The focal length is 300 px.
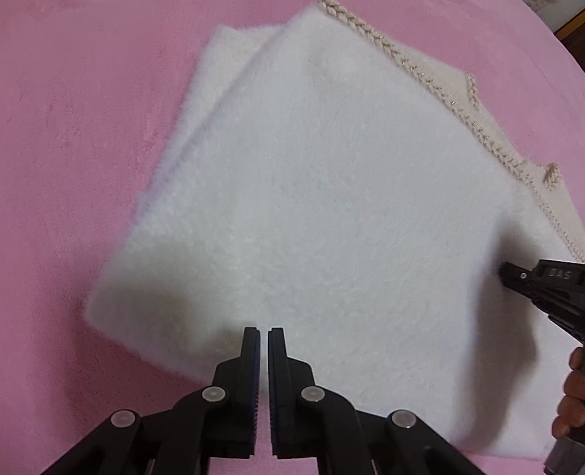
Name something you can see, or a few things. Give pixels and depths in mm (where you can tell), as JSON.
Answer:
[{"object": "white fluffy garment", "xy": [320, 202], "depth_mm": 161}, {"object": "pink bed cover", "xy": [7, 143]}]

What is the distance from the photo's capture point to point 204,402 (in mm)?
69

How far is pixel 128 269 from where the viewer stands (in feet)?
0.430

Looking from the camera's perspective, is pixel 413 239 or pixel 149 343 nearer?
pixel 149 343

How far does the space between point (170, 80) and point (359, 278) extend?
0.162 meters

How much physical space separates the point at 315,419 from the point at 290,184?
0.118m

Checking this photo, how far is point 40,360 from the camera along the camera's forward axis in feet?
0.356

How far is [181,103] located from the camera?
15.3 centimetres

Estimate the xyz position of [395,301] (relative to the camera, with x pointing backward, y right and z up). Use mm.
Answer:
(-164, 61, -36)

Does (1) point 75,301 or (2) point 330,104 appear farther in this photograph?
(2) point 330,104

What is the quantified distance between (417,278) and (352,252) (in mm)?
48

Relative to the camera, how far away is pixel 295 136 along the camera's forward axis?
164 mm

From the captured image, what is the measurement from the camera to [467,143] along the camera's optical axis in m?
0.203

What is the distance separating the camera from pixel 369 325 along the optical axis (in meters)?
0.158

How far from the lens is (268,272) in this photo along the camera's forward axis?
14.8 centimetres

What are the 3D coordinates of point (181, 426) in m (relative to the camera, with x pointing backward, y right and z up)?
(-0.058, -0.026, -0.046)

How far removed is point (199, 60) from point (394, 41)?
0.540ft
